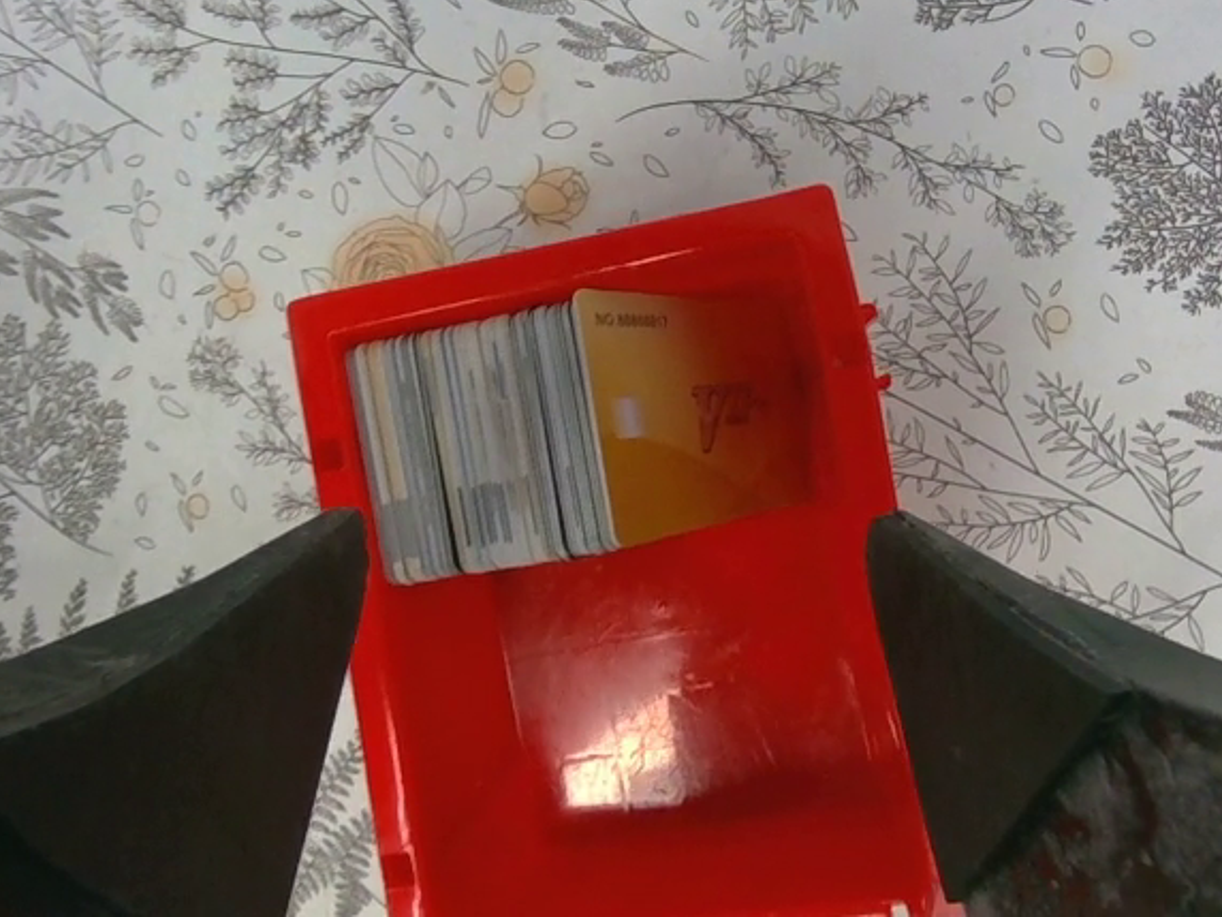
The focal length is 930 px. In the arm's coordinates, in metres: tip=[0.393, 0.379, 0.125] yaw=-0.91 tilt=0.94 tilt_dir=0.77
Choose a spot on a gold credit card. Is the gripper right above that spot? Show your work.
Gold credit card: at (695, 392)
Where the gripper would land: (646, 514)
Offset right in the picture: about 0.009 m
Offset up in the picture: about 0.027 m
Picture right, in the arm's axes = (cos(yaw), sin(yaw)) = (cos(-0.91), sin(-0.91)) = (0.614, -0.790)
Picture up, in the arm's axes = (-sin(yaw), cos(yaw)) = (0.790, 0.614)
Move = offset right * picture right + offset up * picture up = 0.009 * (0.614, -0.790) + 0.027 * (0.790, 0.614) = (0.027, 0.009) m
Target = tip + move = (0.393, 0.379) + (0.027, 0.009) = (0.420, 0.388) m
Length of the move = sqrt(0.027^2 + 0.009^2) = 0.028 m
Lined up (within 0.02 m)? 0.028 >= 0.02, so no
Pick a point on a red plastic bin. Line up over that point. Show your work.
Red plastic bin: at (627, 704)
Where the gripper would land: (646, 514)
Offset right in the picture: about -0.014 m
Offset up in the picture: about -0.057 m
Picture right, in the arm's axes = (cos(yaw), sin(yaw)) = (cos(-0.91), sin(-0.91)) = (0.614, -0.790)
Picture up, in the arm's axes = (-sin(yaw), cos(yaw)) = (0.790, 0.614)
Move = offset right * picture right + offset up * picture up = -0.014 * (0.614, -0.790) + (-0.057) * (0.790, 0.614) = (-0.054, -0.024) m
Target = tip + move = (0.393, 0.379) + (-0.054, -0.024) = (0.339, 0.355) m
Length of the move = sqrt((-0.054)^2 + (-0.024)^2) = 0.059 m
Lined up to begin with (within 0.02 m)? 0.059 >= 0.02, so no
